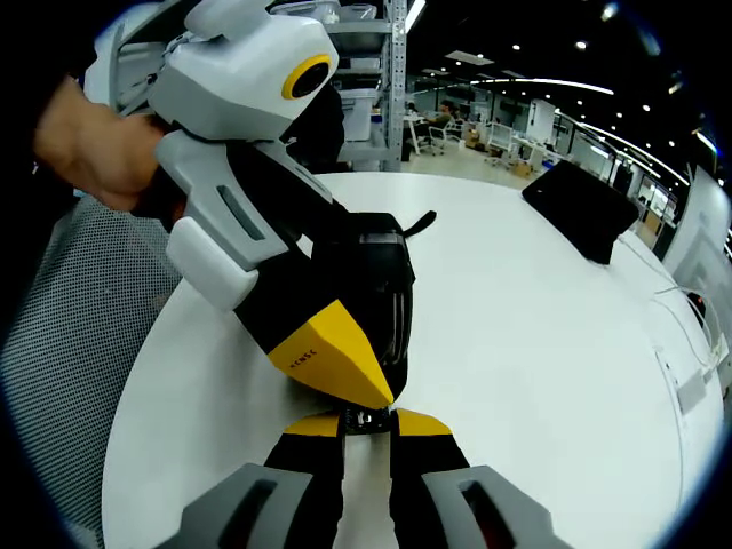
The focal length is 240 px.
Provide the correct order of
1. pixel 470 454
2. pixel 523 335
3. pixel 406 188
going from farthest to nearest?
pixel 406 188
pixel 523 335
pixel 470 454

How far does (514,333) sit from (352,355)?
0.500 feet

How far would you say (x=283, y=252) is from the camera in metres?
0.08

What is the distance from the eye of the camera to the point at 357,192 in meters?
0.36

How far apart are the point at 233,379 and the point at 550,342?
9.80 inches

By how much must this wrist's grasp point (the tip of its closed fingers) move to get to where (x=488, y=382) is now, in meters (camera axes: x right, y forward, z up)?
(0.077, 0.016, 0.001)

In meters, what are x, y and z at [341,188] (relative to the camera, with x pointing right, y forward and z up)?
(-0.045, 0.380, 0.175)

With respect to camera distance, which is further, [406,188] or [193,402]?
[406,188]

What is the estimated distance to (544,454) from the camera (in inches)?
3.85

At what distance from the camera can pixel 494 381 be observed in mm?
141

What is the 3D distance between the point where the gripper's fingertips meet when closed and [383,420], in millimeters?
12

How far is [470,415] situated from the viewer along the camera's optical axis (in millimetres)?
126

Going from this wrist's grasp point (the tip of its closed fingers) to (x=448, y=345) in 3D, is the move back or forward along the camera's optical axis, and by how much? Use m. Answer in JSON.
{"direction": "forward", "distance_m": 0.038}

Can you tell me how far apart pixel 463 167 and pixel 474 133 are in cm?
150.4

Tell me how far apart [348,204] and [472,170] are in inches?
133.04

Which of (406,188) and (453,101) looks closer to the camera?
(406,188)

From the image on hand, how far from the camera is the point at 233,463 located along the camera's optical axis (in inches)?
3.88

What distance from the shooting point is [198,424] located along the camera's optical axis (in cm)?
11.1

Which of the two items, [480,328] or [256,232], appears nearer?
[256,232]

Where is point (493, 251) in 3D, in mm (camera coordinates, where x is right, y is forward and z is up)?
(145, 252, 48)

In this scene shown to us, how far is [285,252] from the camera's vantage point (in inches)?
3.32

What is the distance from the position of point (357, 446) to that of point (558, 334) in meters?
0.19

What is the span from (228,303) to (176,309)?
7.16 inches

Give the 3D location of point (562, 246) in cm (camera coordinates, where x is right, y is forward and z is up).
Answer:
(29.6, 27.8, 7.0)

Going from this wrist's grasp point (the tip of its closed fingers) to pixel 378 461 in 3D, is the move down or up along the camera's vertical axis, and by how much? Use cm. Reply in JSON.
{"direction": "down", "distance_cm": 3.0}

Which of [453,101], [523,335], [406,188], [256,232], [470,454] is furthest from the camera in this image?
[453,101]

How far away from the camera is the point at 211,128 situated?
0.218ft
